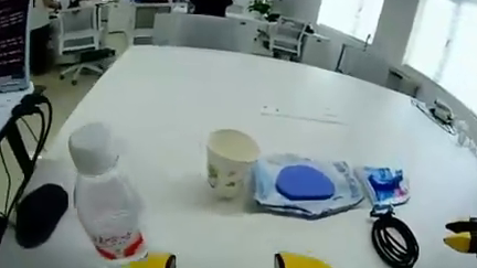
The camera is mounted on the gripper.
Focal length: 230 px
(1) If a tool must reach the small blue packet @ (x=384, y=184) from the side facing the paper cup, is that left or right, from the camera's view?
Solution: left
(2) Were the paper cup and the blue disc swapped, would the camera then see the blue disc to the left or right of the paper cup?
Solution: left
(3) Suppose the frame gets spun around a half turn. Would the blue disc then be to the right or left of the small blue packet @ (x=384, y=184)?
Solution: right
